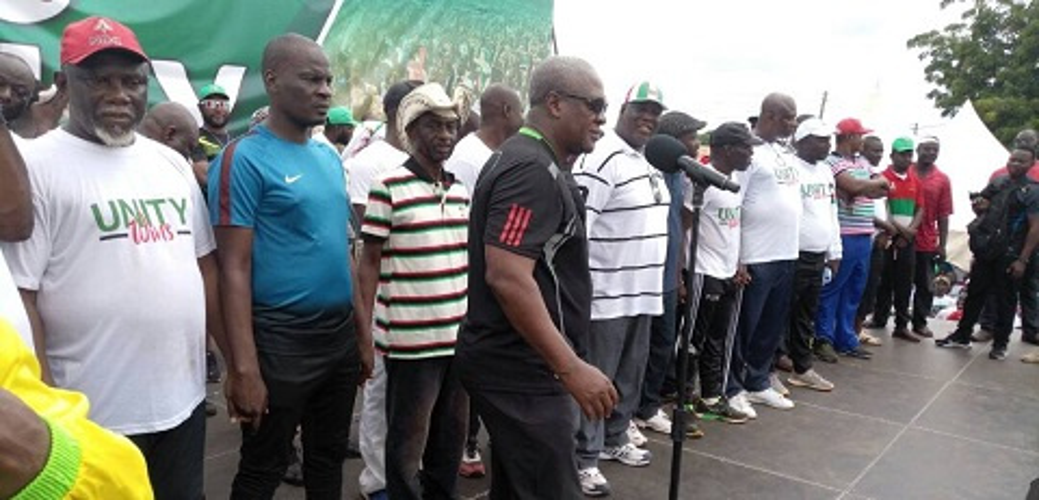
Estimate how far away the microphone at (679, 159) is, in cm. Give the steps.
Opposite edges: (646, 145), (739, 187)
Physical size across the view ~ 40.2 cm
Size in pixels = sqrt((739 - 646)**2 + (187 - 145)**2) = 102 px
Focal length ~ 810 px
Distance = focal length * physical size / size in pixels = 810 * 40.2 / 102 = 319.2 cm
